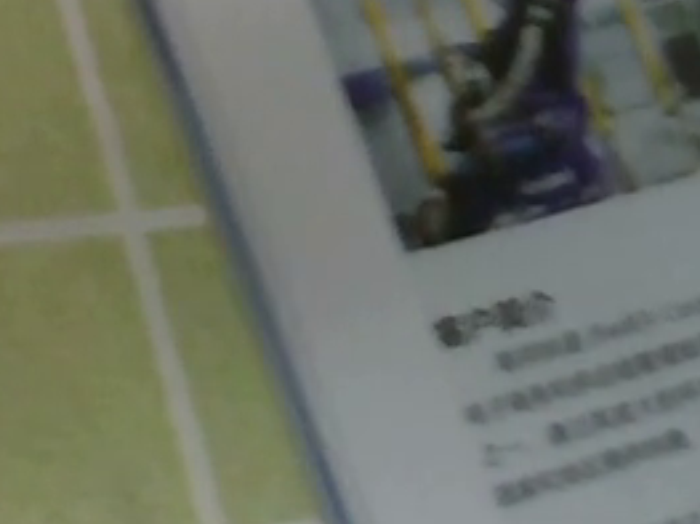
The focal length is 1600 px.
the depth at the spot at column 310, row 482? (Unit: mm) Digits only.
194
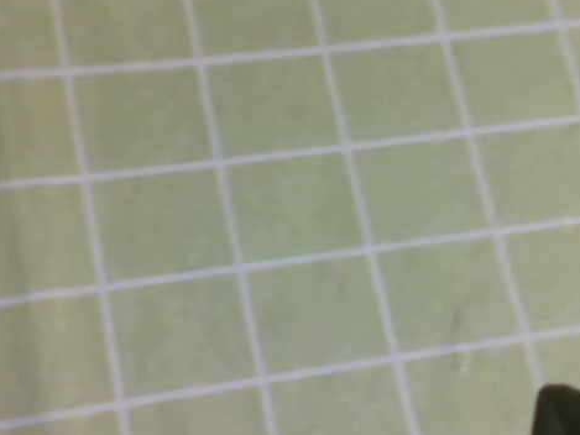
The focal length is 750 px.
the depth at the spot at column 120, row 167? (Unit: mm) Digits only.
268
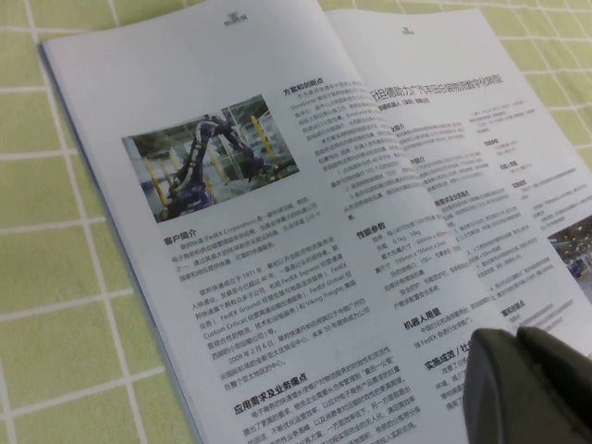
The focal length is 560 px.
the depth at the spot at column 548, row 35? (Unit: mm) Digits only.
554
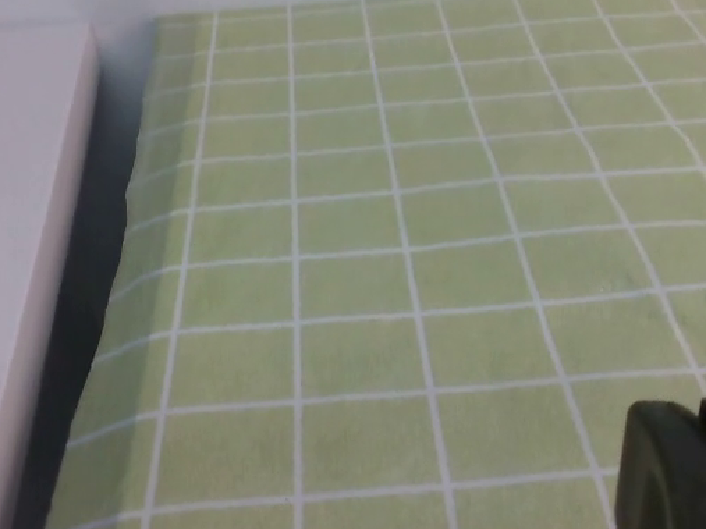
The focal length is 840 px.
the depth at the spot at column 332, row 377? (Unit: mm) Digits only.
316
